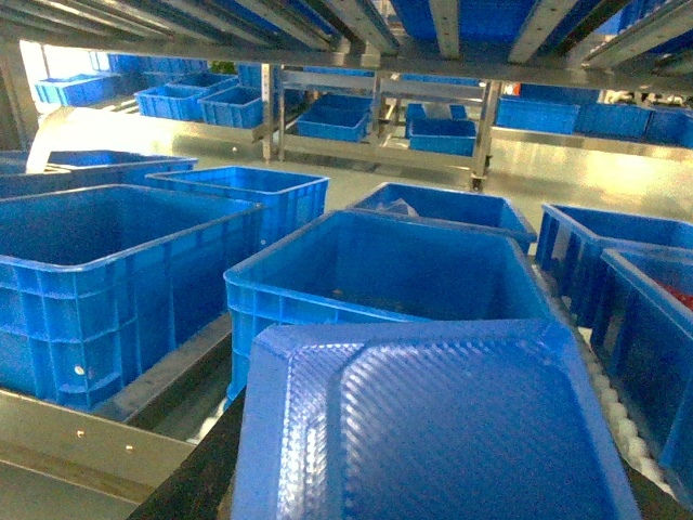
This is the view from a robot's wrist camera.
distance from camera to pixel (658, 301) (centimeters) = 49.6
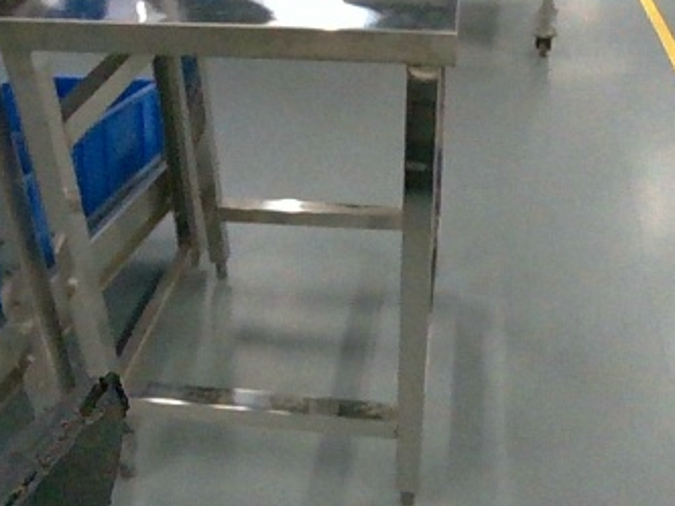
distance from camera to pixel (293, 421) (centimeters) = 121.3
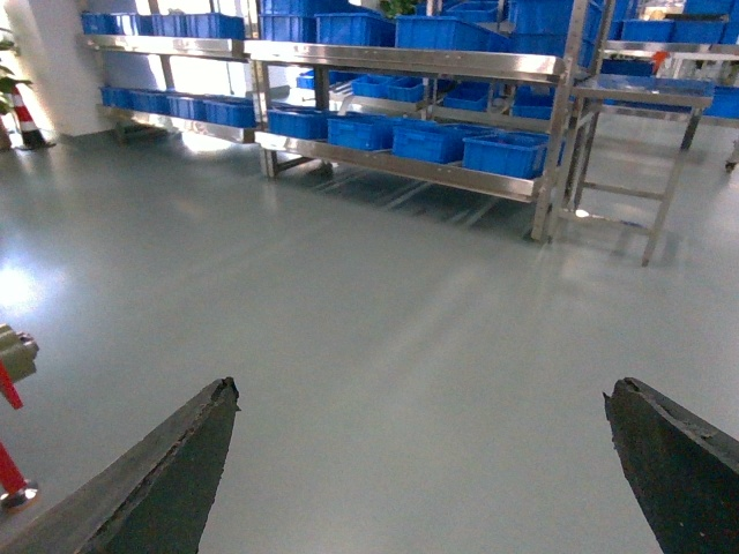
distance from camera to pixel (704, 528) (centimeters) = 7.5
